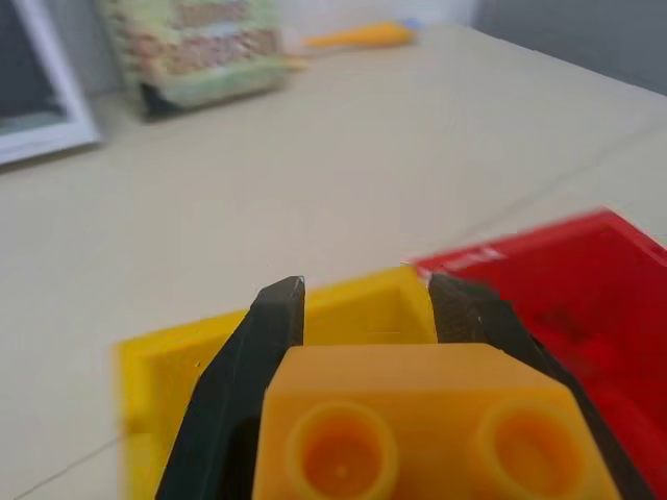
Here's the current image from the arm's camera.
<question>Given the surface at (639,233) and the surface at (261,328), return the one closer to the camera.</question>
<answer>surface at (261,328)</answer>
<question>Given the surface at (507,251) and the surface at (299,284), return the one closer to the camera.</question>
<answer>surface at (299,284)</answer>
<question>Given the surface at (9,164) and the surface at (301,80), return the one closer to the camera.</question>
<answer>surface at (9,164)</answer>
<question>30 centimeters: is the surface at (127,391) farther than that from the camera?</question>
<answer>No.</answer>
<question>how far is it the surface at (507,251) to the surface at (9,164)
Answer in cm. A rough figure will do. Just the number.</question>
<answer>42</answer>
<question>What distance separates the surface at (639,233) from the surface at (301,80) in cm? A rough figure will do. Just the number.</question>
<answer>40</answer>
